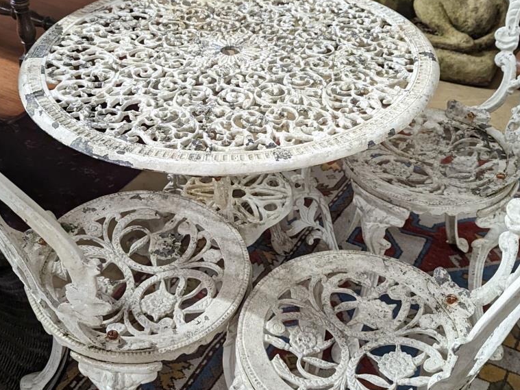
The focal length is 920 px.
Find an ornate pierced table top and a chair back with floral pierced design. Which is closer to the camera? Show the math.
Ornate pierced table top: at (228, 78), depth ~ 158.6 cm
Chair back with floral pierced design: at (500, 286), depth ~ 132.8 cm
Compare the depths: 132.8 < 158.6
Answer: chair back with floral pierced design
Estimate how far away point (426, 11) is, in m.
2.79
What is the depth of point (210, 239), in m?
1.50
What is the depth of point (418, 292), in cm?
141.0
